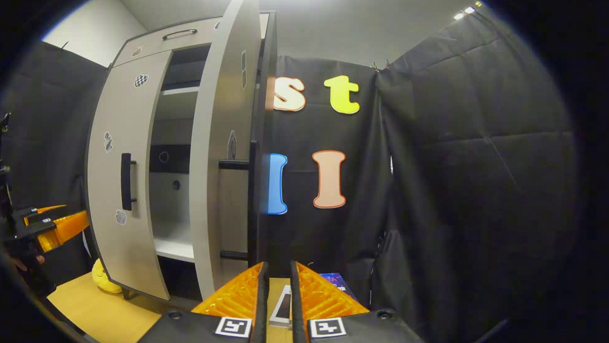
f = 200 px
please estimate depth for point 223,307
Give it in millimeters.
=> 70mm
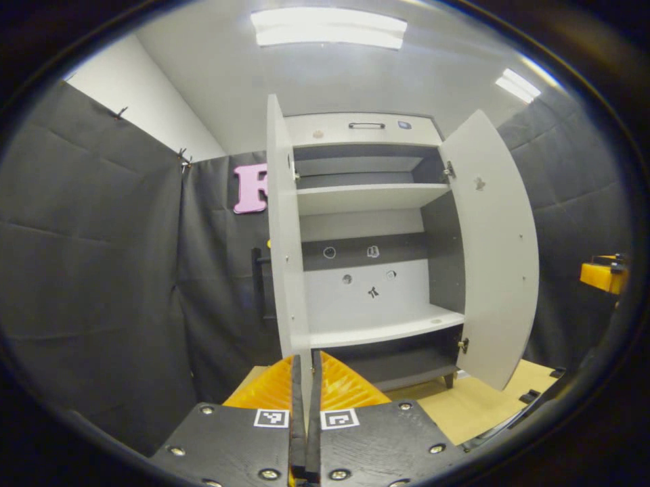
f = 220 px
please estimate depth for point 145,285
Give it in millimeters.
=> 326mm
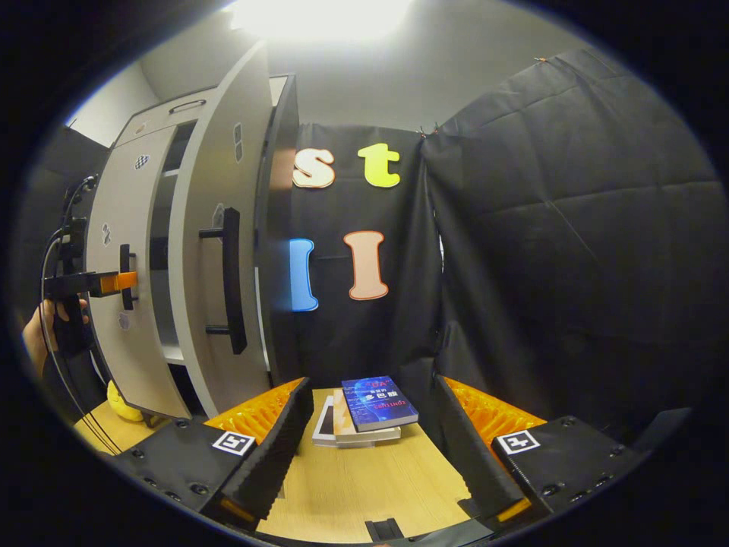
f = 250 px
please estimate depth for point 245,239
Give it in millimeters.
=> 335mm
